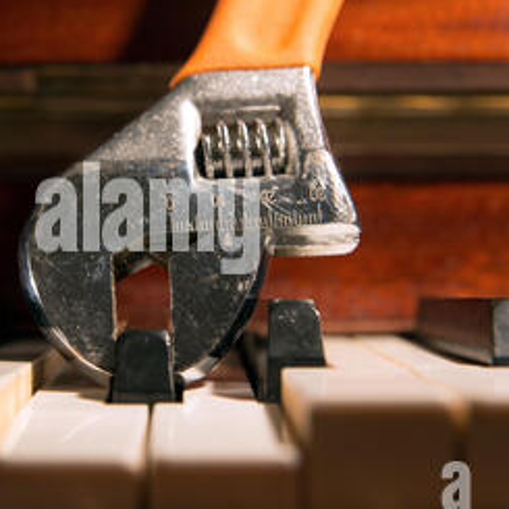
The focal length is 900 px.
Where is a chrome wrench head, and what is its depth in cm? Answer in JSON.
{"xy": [185, 215], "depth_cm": 16.0}
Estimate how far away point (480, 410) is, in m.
0.126
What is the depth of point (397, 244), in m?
0.216
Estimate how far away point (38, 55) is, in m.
0.218
